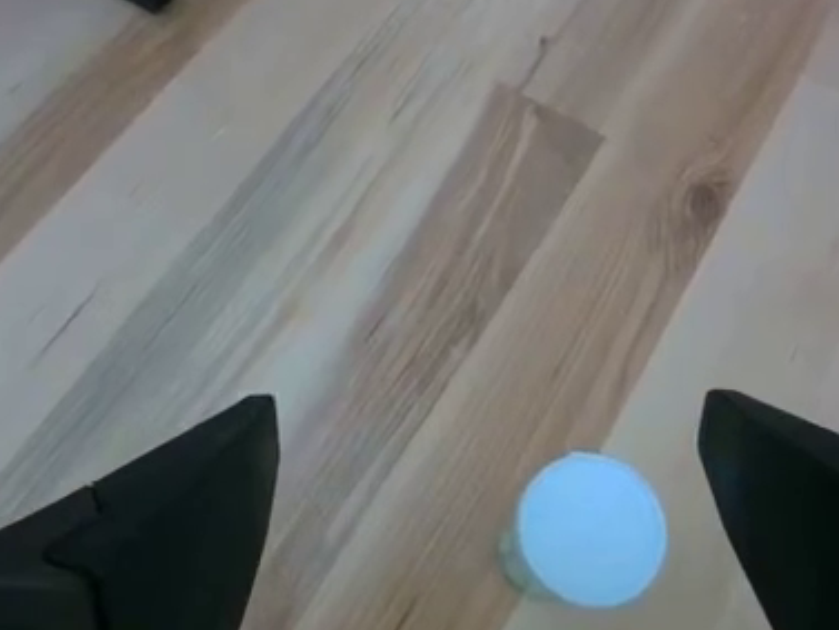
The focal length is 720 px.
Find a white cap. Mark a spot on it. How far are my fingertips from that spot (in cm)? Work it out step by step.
Where the fingertips would meet: pixel (490, 426), depth ≈ 11.0 cm
White cap: pixel (590, 528), depth ≈ 12.9 cm
Forward = object depth - fingertip depth = 12.9 - 11.0 = 1.9 cm
Right of the fingertips ≈ 2.0 cm
Down from the fingertips ≈ 2.2 cm
Straight-line distance = √(forward² + right² + down²) = √(1.9² + 2.0² + 2.2²) = 3.5 cm
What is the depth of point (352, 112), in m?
0.233
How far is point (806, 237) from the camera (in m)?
0.218
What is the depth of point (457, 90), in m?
0.237
